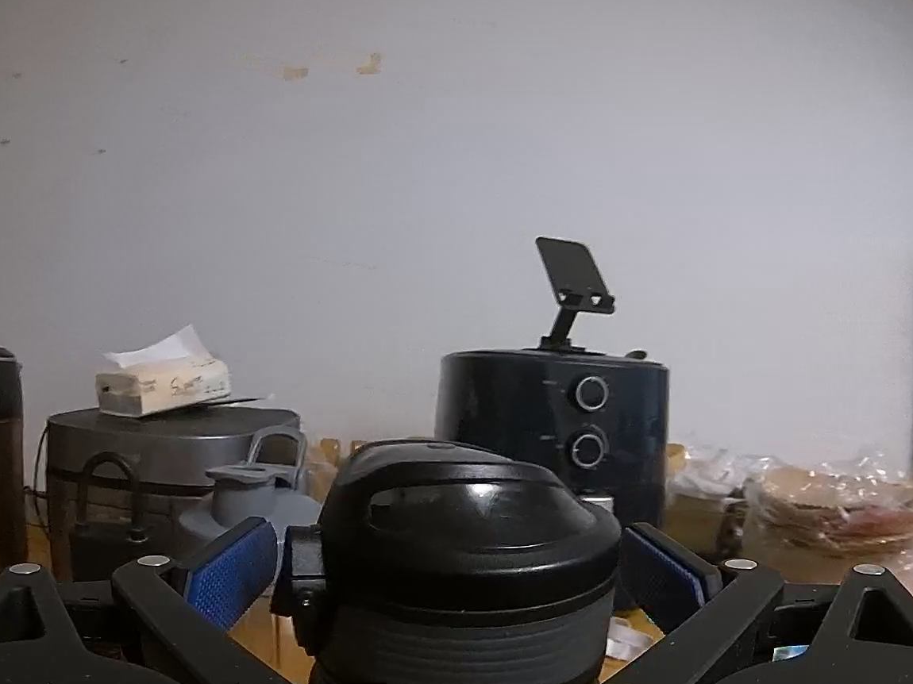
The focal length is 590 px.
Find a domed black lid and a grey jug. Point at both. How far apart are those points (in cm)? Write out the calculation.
Domed black lid: at (465, 571), depth ≈ 10.0 cm
Grey jug: at (243, 499), depth ≈ 27.9 cm
Offset in the image plane ≈ 10.6 cm
Depth offset = 27.9 - 10.0 = 17.9 cm
Straight-line distance = sqrt(offset in the image plane^2 + depth offset^2) = sqrt(10.6^2 + 17.9^2) = 20.8 cm
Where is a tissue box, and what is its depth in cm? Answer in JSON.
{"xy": [163, 380], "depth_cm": 52.6}
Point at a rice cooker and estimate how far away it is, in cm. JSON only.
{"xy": [163, 452], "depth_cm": 45.0}
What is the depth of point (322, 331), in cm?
98.5
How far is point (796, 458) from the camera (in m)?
1.105
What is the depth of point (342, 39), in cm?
96.8
